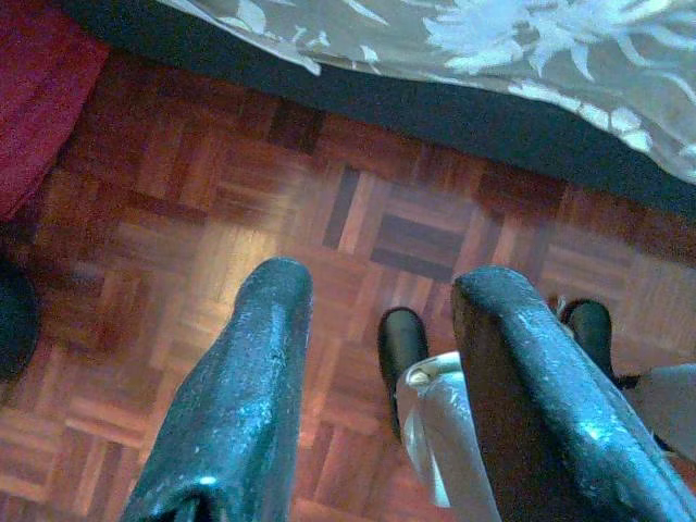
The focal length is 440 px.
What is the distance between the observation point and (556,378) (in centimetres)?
6.1

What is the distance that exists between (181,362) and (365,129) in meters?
0.461

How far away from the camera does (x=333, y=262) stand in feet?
2.231

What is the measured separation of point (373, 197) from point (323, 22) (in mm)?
341

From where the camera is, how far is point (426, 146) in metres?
0.671

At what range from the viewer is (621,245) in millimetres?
681

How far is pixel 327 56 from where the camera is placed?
40.8cm

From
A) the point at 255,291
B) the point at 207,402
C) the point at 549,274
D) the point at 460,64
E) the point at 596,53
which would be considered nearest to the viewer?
the point at 207,402

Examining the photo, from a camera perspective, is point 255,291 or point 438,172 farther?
point 438,172

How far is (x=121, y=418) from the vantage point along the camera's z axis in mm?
681

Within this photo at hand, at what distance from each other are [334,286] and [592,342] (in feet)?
1.278

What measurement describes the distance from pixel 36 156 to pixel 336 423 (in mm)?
598

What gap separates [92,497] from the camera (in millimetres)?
683

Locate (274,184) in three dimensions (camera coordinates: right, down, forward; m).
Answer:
(-0.119, -0.123, 0.682)

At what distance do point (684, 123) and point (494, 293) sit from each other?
388 millimetres

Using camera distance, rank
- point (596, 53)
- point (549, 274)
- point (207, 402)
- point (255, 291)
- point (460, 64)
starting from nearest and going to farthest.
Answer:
point (207, 402), point (255, 291), point (596, 53), point (460, 64), point (549, 274)

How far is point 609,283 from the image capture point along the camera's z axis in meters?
0.679

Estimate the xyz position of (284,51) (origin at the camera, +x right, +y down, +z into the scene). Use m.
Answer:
(-0.063, -0.200, 0.411)

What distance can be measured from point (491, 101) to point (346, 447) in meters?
0.529

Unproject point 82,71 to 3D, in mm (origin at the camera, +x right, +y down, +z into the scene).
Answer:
(-377, -270, 606)

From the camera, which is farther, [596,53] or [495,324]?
[596,53]

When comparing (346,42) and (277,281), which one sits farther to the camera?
(346,42)

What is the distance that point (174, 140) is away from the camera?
2.243ft
